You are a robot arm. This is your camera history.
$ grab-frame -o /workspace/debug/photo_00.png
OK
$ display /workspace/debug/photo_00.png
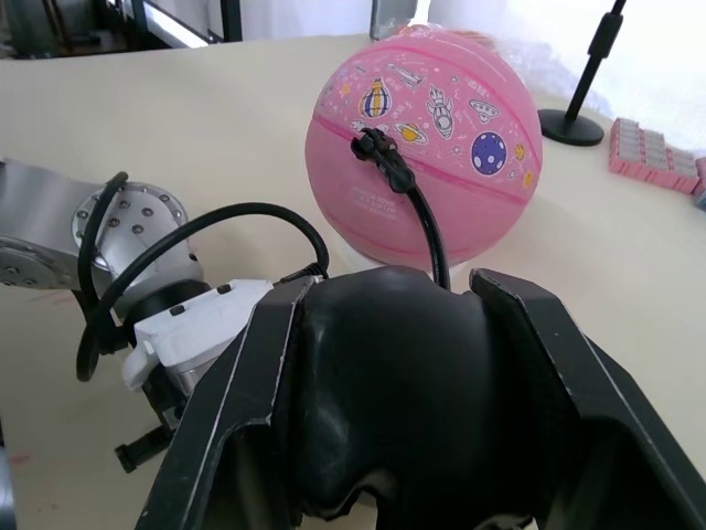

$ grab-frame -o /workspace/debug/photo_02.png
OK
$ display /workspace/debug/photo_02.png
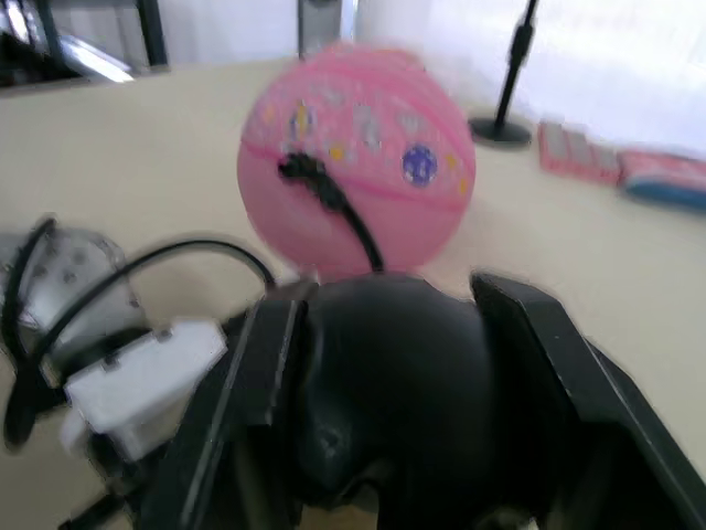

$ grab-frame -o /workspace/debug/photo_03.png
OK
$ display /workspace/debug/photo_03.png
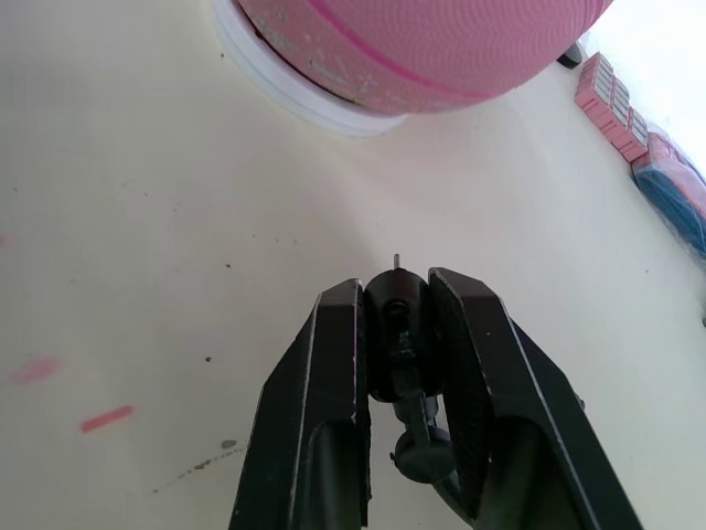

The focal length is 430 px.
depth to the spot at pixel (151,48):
16 cm
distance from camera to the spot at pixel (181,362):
11 cm
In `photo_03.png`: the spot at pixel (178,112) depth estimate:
15 cm
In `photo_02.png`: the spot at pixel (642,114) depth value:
64 cm
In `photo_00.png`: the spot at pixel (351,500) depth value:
6 cm
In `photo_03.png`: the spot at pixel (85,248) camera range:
11 cm
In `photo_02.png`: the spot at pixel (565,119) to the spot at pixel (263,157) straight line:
64 cm
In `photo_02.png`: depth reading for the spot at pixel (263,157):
27 cm
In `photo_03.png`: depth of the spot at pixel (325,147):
19 cm
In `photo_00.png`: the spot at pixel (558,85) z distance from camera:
67 cm
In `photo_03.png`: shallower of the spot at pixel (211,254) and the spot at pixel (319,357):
the spot at pixel (319,357)
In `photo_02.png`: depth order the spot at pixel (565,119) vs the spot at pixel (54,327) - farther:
the spot at pixel (565,119)
